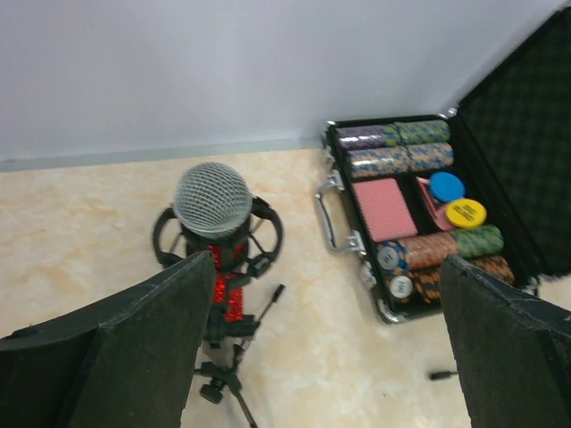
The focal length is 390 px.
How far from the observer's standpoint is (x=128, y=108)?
1.670ft

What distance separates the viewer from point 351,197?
19.45 inches

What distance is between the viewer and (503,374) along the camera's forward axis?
0.089 metres

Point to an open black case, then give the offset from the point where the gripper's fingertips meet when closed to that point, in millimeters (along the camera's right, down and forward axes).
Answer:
[563,134], offset (338, -121, 305)

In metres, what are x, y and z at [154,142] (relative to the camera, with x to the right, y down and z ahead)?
(-0.183, -0.102, 0.564)

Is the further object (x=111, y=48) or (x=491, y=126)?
(x=491, y=126)

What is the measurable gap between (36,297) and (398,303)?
40.4 centimetres

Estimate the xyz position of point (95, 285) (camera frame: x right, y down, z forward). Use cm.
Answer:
(-21.2, 8.1, 45.2)

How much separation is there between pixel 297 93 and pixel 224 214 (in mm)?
326

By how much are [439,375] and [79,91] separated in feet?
1.730

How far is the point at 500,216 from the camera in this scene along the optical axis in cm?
49.4

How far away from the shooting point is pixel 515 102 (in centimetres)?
51.1

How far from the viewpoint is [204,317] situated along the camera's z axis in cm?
14.3

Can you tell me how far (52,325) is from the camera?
3.36 inches

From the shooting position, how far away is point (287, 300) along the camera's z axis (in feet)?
1.499

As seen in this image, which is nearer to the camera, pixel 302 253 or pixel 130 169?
pixel 302 253

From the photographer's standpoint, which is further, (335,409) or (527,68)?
(527,68)

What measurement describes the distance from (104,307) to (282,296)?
37.2cm
